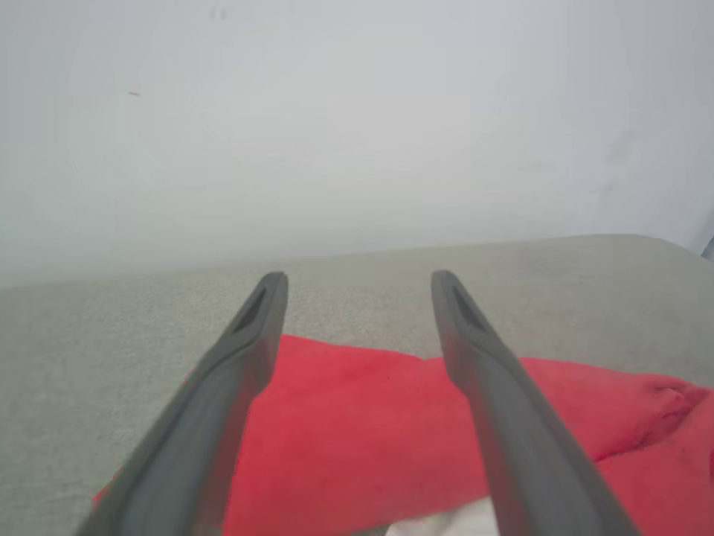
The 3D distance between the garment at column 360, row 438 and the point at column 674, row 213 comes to 93 centimetres.
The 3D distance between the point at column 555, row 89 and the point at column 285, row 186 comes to 46 centimetres.
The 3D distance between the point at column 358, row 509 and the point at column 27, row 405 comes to 23 centimetres.
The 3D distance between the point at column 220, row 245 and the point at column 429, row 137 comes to 36 centimetres.
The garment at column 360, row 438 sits 24 centimetres from the camera.
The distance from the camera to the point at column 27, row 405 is 25 centimetres.
